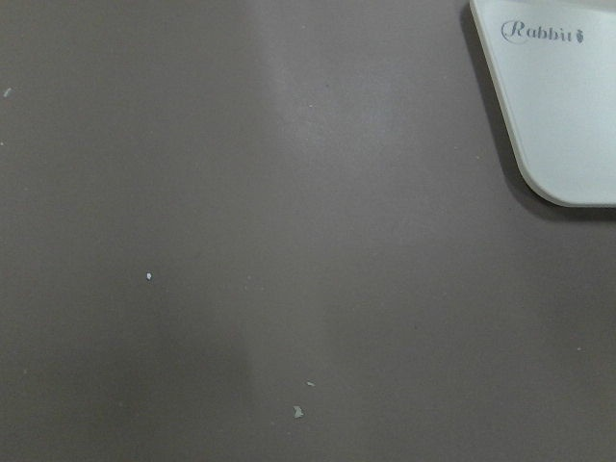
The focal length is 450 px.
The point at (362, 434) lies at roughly 24 cm from the camera.
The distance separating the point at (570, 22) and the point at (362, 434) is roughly 41 cm.
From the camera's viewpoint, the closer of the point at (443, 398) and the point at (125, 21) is the point at (443, 398).
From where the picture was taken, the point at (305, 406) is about 24 cm away.
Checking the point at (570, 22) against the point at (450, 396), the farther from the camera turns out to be the point at (570, 22).
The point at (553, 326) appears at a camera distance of 29 cm.
